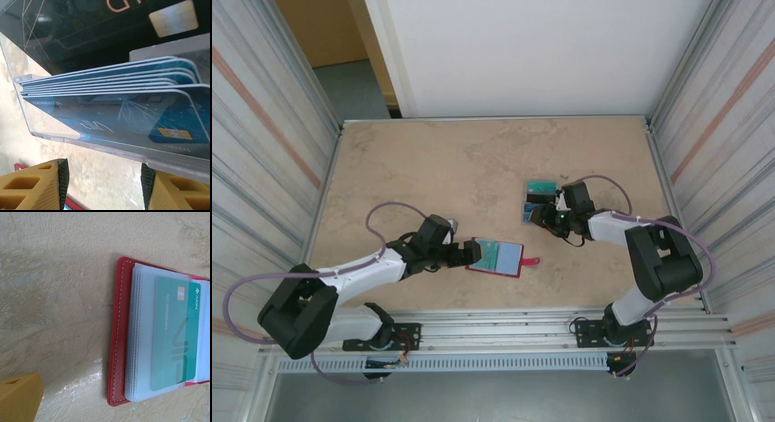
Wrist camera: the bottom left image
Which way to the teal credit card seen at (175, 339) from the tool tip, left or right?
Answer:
Right for the teal credit card seen at (175, 339).
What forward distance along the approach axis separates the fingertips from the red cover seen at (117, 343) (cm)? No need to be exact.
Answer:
3 cm or so.
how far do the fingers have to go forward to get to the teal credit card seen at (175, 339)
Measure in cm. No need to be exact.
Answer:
The teal credit card seen at (175, 339): 5 cm.
